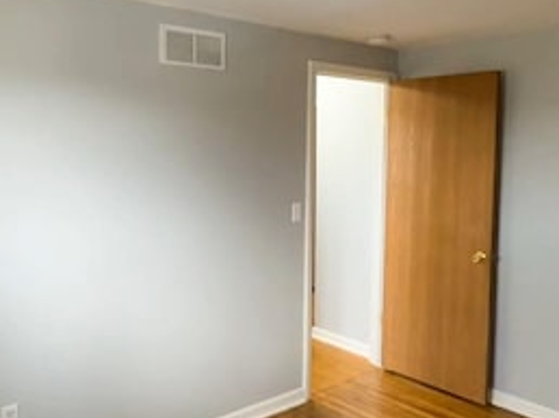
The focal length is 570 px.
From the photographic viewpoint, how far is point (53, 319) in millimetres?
2423

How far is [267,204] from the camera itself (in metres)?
3.24

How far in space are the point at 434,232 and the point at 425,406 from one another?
1.05m

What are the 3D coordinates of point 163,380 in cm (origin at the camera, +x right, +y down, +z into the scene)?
(-60, 85, 286)

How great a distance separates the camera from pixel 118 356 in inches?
105

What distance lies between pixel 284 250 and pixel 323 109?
1580 millimetres

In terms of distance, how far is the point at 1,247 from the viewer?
7.32 ft

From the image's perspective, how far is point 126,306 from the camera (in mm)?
2671

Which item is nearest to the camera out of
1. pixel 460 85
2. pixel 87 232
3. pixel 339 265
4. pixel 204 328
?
pixel 87 232

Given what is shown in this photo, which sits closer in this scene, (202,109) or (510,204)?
(202,109)

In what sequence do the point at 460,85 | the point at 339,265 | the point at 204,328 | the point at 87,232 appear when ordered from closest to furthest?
the point at 87,232
the point at 204,328
the point at 460,85
the point at 339,265

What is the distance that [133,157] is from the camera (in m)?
2.62

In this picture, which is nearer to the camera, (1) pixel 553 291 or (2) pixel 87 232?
(2) pixel 87 232

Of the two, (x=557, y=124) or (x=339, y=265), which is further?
(x=339, y=265)

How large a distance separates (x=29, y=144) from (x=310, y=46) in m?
1.78

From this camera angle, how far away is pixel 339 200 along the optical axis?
15.0 feet

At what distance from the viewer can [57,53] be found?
7.60ft

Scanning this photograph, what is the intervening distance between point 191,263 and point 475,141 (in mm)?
1845

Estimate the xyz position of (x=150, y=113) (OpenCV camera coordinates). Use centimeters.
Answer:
(-63, -46, 266)

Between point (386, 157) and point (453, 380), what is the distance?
4.86 feet

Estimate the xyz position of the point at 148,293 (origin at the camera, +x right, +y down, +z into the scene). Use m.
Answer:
(-0.65, 0.40, 2.75)

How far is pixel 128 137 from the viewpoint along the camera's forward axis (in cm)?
259

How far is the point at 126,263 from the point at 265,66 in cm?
132
